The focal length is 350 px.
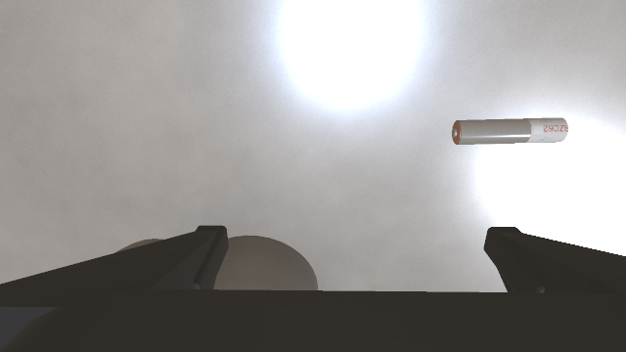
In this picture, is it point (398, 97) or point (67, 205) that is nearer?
point (398, 97)

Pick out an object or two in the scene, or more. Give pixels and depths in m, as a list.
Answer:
- battery (510, 131): 0.144 m

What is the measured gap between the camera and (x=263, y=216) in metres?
0.175

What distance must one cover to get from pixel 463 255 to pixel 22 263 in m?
0.237

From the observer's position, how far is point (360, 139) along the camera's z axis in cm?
15.7

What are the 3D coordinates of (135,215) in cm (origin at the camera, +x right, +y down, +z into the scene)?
(-8.9, 2.0, 17.6)

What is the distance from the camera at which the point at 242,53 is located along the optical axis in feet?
0.468

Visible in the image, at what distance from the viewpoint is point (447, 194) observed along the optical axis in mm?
168

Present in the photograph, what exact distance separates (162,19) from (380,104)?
9.5 centimetres

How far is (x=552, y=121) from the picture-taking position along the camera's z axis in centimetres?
14.4

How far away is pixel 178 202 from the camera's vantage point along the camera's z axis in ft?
0.565

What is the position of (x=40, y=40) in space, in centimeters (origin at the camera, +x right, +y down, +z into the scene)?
(-11.1, -5.5, 14.2)

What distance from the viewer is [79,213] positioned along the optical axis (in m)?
0.176

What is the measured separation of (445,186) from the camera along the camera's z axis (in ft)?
0.545

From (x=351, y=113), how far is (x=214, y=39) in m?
0.064

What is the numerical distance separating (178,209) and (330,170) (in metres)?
0.078

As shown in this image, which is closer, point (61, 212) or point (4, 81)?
point (4, 81)
